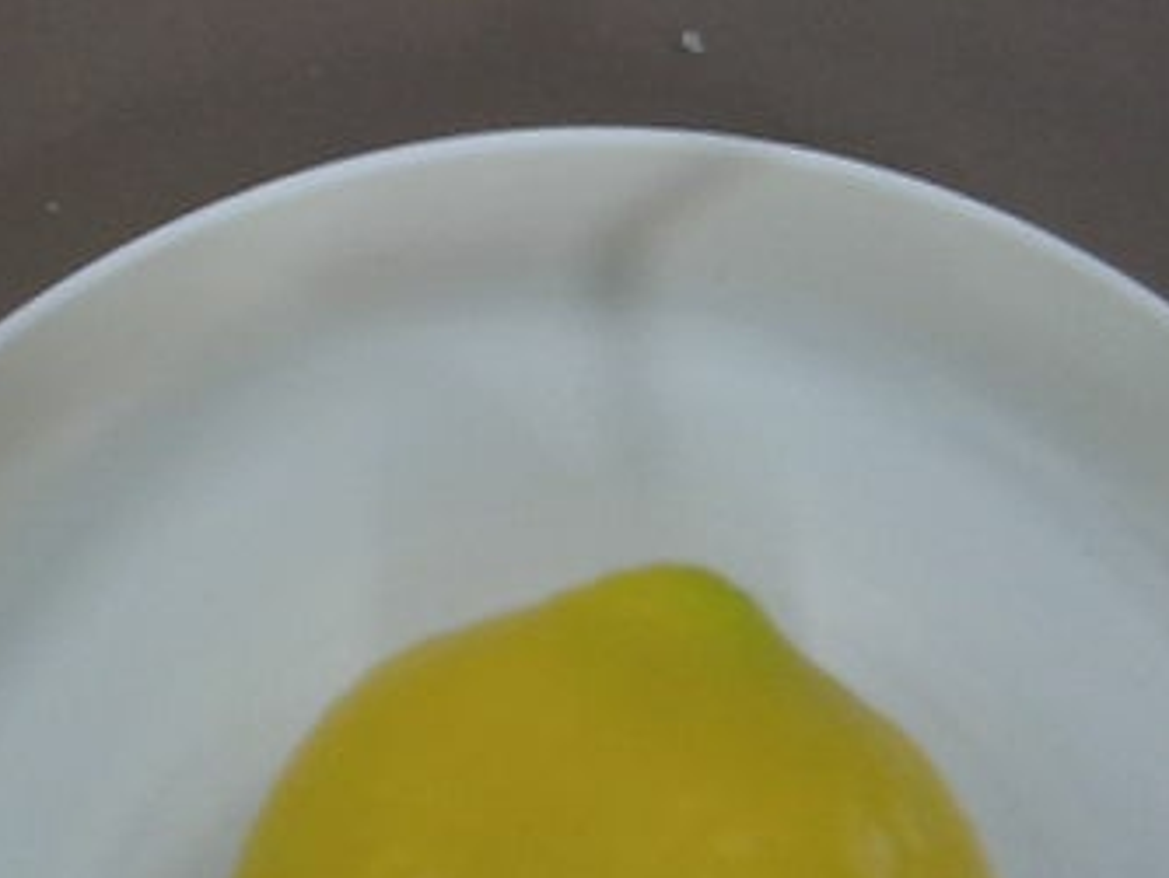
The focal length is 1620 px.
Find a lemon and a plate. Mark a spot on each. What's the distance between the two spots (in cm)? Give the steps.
Lemon: pixel (593, 830), depth: about 13.3 cm
Plate: pixel (414, 386), depth: about 16.0 cm
Gap in the image plane: about 3.7 cm
Depth gap = 16.0 - 13.3 = 2.7 cm
Straight-line distance = sqrt(gap in the image plane^2 + depth gap^2) = sqrt(3.7^2 + 2.7^2) = 4.6 cm
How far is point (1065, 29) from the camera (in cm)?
17.3
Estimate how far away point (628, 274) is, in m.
0.158
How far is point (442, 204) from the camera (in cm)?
15.3
